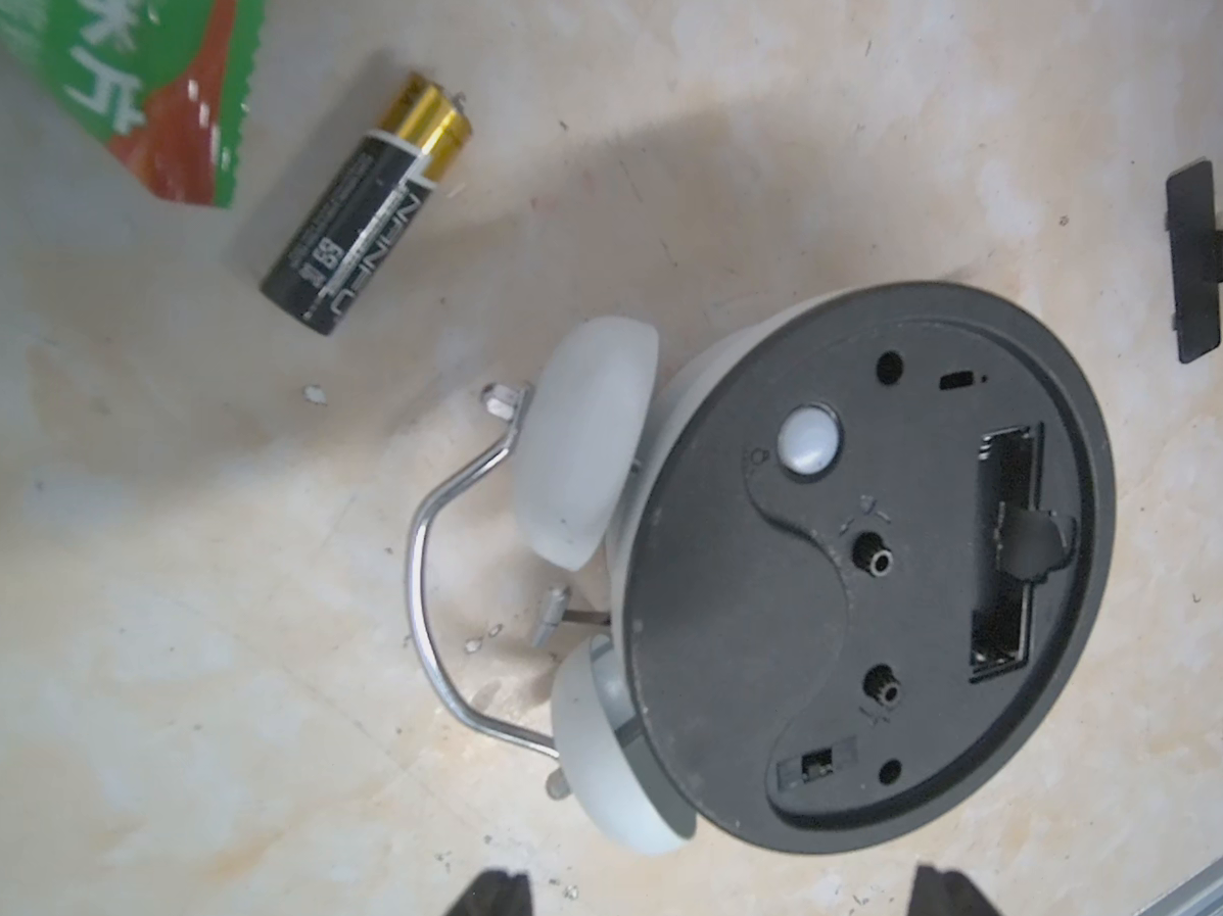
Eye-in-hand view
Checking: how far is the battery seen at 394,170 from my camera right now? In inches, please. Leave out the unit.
5
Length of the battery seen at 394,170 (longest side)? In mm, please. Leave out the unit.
48
